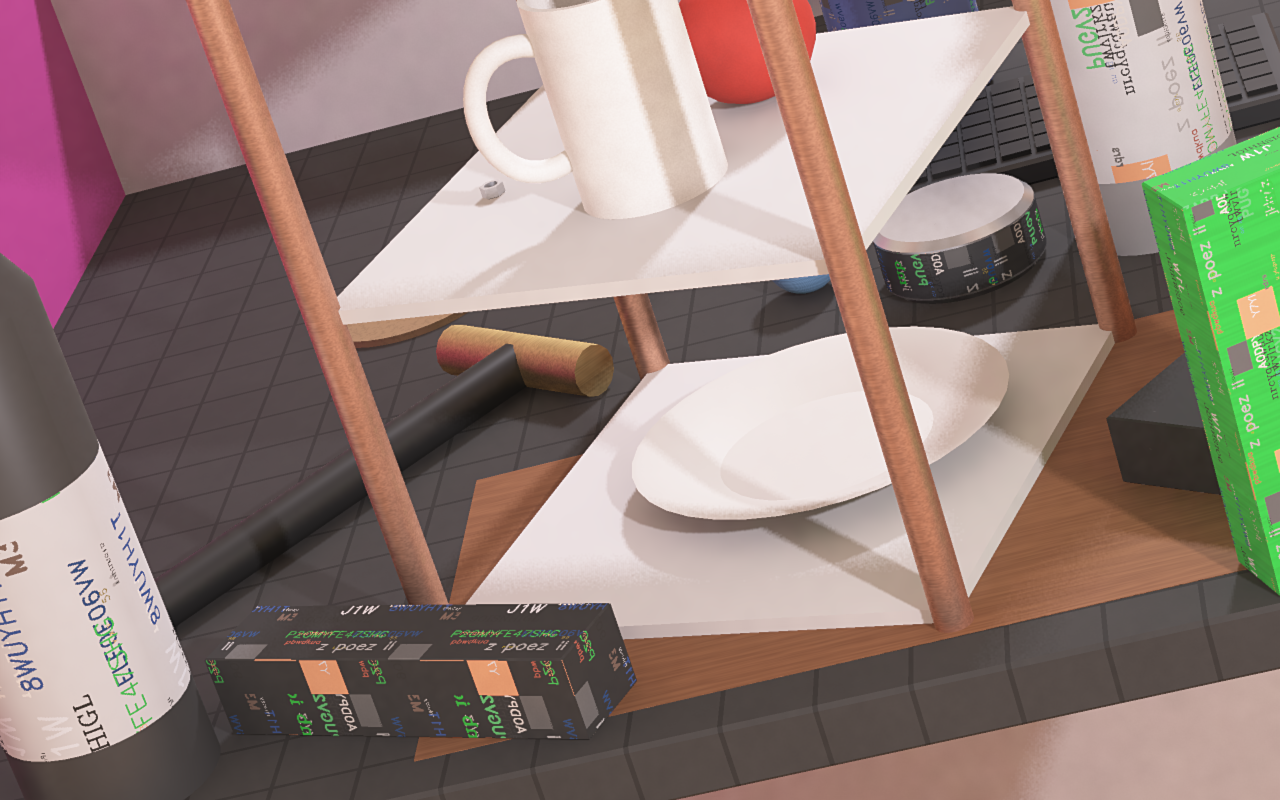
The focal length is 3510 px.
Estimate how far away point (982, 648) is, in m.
1.441
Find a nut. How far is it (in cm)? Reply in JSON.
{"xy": [492, 189], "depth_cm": 157.9}
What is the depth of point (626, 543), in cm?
160.9
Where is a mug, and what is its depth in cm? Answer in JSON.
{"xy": [609, 104], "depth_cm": 148.5}
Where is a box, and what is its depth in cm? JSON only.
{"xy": [423, 670], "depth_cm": 149.2}
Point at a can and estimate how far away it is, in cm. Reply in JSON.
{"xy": [960, 239], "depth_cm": 174.4}
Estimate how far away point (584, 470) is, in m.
1.694
